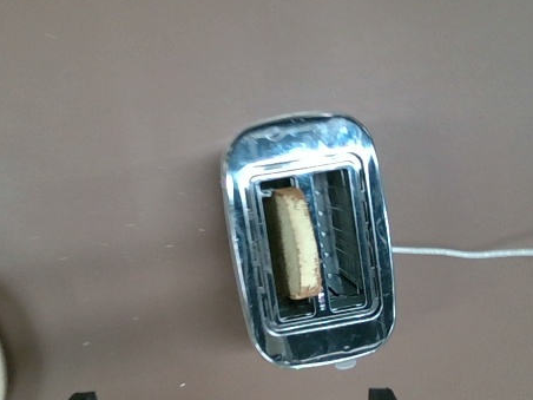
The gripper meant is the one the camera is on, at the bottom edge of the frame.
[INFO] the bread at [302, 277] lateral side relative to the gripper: Right.
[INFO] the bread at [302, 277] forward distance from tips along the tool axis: 237 mm.
